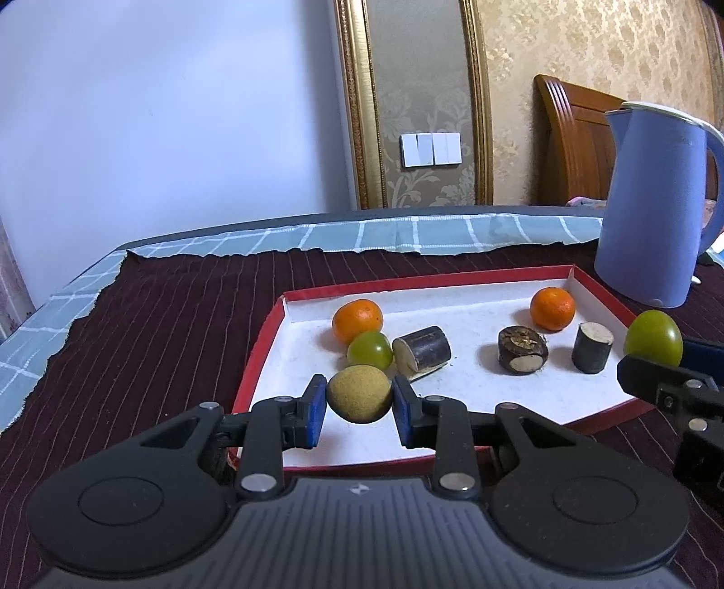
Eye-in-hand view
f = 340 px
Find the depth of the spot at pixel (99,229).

82.7 centimetres

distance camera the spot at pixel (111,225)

83.3 centimetres

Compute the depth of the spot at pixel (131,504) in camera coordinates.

4.5 centimetres

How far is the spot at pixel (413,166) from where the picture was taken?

84.7 centimetres

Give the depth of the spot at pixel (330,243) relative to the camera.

52.5 centimetres

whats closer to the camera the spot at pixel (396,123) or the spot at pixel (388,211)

the spot at pixel (388,211)

